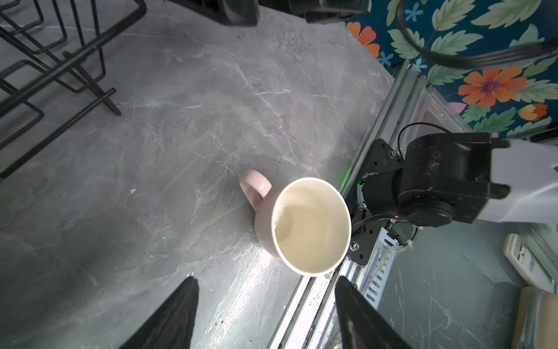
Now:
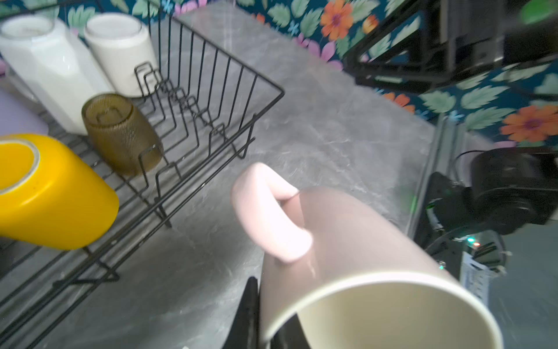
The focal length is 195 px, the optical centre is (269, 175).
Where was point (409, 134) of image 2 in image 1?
[364, 86]
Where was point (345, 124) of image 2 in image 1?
[286, 67]
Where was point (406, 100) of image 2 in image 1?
[372, 36]
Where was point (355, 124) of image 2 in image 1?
[300, 67]
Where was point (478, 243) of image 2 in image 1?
[395, 221]
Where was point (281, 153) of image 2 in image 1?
[186, 108]
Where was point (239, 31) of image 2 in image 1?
out of view
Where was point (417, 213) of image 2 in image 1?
[347, 188]
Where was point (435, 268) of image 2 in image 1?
moved
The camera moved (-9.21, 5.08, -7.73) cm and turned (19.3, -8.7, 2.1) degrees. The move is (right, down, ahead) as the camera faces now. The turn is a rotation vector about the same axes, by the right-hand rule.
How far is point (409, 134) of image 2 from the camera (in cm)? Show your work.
In image 1: (364, 86)
Lens distortion: small
Without the rotation = (364, 86) rotated by (-19.3, 8.7, -2.1) degrees = (390, 149)
Shift in x = 390 - 409 = -19 px
Pixels from centre = 390 - 269 = 121 px
Depth = (focal length · move right - pixels from centre · move ahead) / shift = (195 · (-9.21) - 121 · (-7.73)) / (-19) = (-1795.95 - (-935.33)) / (-19) = -860.62 / (-19) = 45.3 cm
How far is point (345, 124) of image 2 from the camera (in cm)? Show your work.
In image 1: (286, 67)
Lens distortion: small, but non-square pixels can throw off triangulation
Depth ≈ 43.7 cm
